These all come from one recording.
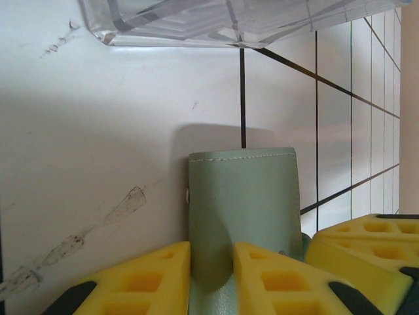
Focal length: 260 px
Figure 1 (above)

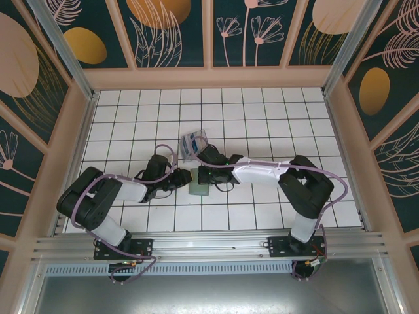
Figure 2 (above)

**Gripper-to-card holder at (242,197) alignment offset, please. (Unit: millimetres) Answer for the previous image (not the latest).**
12mm right; 13mm up

